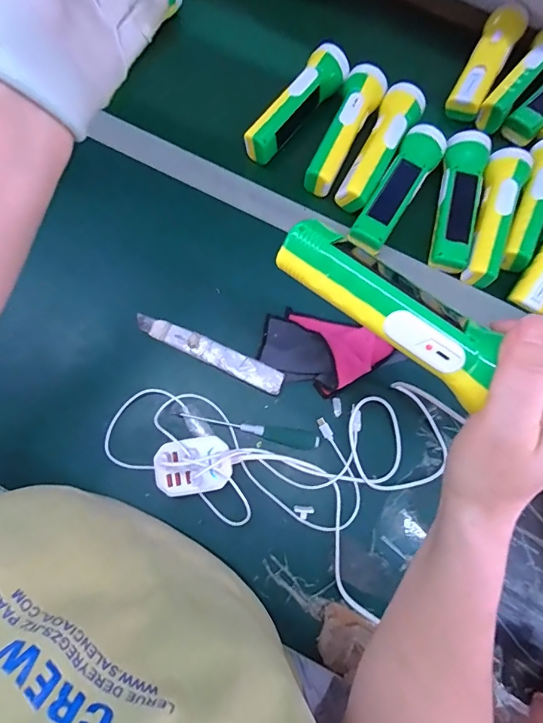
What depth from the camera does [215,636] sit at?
27.3 cm

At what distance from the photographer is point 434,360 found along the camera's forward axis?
240 millimetres

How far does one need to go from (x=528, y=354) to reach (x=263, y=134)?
1.381 ft

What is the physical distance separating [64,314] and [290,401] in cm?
26.4

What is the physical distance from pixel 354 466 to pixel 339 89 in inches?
18.78

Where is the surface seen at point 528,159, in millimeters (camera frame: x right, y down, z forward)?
(313, -246, 512)

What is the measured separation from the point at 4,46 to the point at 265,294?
30.9cm

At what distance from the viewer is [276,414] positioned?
45.7 centimetres

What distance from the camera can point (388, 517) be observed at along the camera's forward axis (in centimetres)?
43.5

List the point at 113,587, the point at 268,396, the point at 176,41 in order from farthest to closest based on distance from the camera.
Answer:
the point at 176,41, the point at 268,396, the point at 113,587

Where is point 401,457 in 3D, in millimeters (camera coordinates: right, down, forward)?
(139, 102, 449)

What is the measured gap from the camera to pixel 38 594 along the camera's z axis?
227 millimetres

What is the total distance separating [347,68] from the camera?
54.8 centimetres

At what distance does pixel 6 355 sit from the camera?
444mm

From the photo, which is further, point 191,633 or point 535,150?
point 535,150

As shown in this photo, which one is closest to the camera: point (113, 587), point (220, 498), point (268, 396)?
point (113, 587)

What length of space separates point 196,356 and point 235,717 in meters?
0.316

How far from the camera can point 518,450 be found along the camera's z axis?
0.697 feet

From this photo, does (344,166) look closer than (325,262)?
No

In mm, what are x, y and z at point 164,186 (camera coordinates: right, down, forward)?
(-125, -205, 492)

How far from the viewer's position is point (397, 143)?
0.514 metres

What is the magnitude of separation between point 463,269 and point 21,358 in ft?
1.662

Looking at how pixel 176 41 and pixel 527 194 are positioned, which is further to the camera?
pixel 176 41
